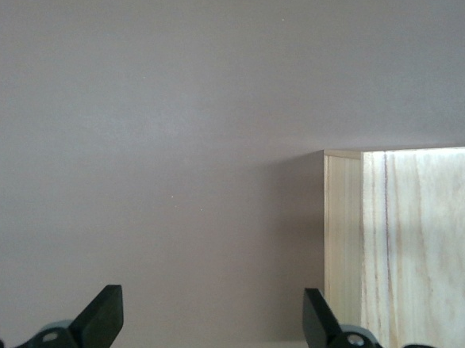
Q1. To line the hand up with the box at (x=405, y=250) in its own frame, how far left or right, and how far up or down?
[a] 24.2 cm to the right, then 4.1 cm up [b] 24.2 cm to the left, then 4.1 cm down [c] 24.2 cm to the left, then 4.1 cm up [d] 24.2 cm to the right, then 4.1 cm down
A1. d

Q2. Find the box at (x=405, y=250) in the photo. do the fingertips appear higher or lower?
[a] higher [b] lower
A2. b

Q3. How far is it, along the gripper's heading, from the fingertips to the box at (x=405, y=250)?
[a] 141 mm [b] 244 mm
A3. b

